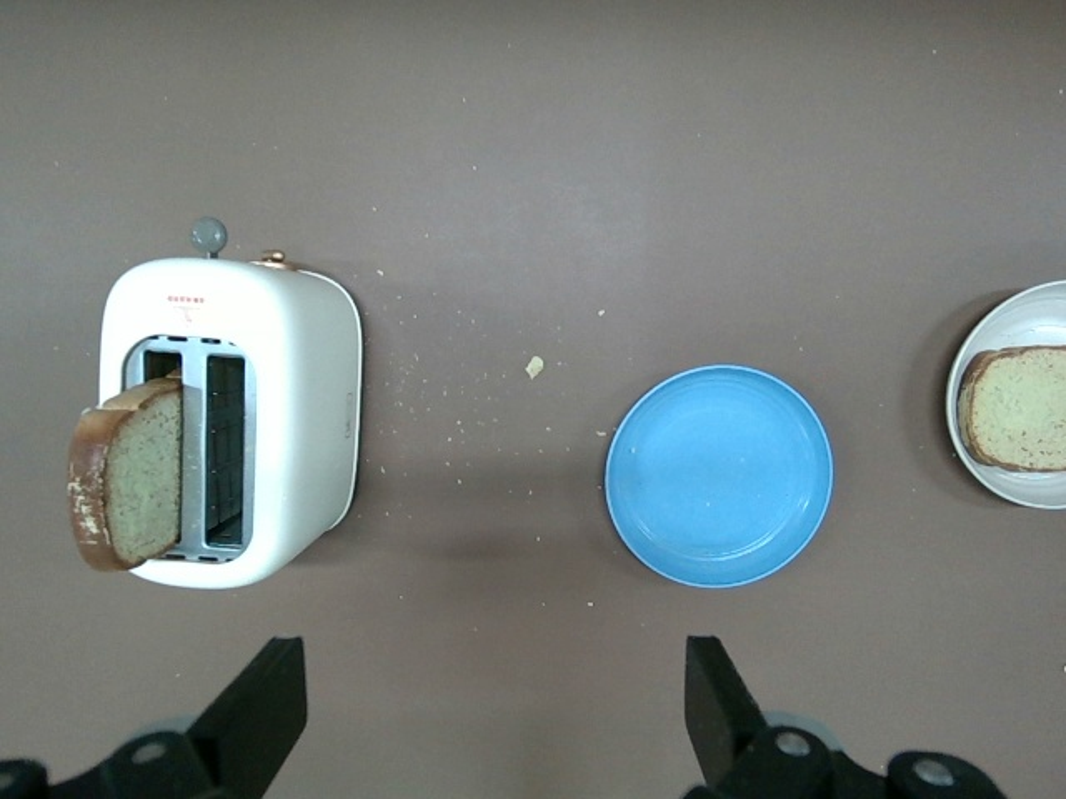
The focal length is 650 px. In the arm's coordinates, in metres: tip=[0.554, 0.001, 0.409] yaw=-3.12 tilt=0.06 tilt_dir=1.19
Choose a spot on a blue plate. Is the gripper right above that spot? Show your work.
Blue plate: at (720, 458)
Where the gripper would land: (538, 408)
Gap right in the image ≈ 0.161 m
Gap up in the image ≈ -0.048 m
Image right, in the arm's axes = (cos(yaw), sin(yaw)) = (cos(-3.12), sin(-3.12)) = (-1.000, -0.022)
Image up, in the arm's axes = (-sin(yaw), cos(yaw)) = (0.022, -1.000)
Move = gap right × image right + gap up × image up = 0.161 × (-1.000, -0.022) + (-0.048) × (0.022, -1.000) = (-0.162, 0.044) m
New position = tip + move = (0.554, 0.001) + (-0.162, 0.044) = (0.392, 0.045) m
Length of the move = √((-0.162)² + 0.044²) = 0.168 m
Lined up (within 0.02 m)? 0.168 ≥ 0.02, so no
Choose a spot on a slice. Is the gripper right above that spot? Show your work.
Slice: at (124, 478)
Where the gripper would land: (538, 408)
Gap right in the image ≈ -0.233 m
Gap up in the image ≈ -0.004 m
Image right, in the arm's axes = (cos(yaw), sin(yaw)) = (cos(-3.12), sin(-3.12)) = (-1.000, -0.022)
Image up, in the arm's axes = (-sin(yaw), cos(yaw)) = (0.022, -1.000)
Move = gap right × image right + gap up × image up = -0.233 × (-1.000, -0.022) + (-0.004) × (0.022, -1.000) = (0.233, 0.009) m
New position = tip + move = (0.554, 0.001) + (0.233, 0.009) = (0.787, 0.010) m
Length of the move = √(0.233² + 0.009²) = 0.233 m
Lined up (within 0.02 m)? 0.233 ≥ 0.02, so no
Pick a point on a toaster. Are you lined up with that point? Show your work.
Toaster: at (260, 337)
Where the gripper would land: (538, 408)
Gap right in the image ≈ -0.172 m
Gap up in the image ≈ 0.074 m
Image right, in the arm's axes = (cos(yaw), sin(yaw)) = (cos(-3.12), sin(-3.12)) = (-1.000, -0.022)
Image up, in the arm's axes = (-sin(yaw), cos(yaw)) = (0.022, -1.000)
Move = gap right × image right + gap up × image up = -0.172 × (-1.000, -0.022) + 0.074 × (0.022, -1.000) = (0.174, -0.070) m
New position = tip + move = (0.554, 0.001) + (0.174, -0.070) = (0.728, -0.069) m
Length of the move = √(0.174² + (-0.070)²) = 0.188 m
Lined up (within 0.02 m)? 0.188 ≥ 0.02, so no
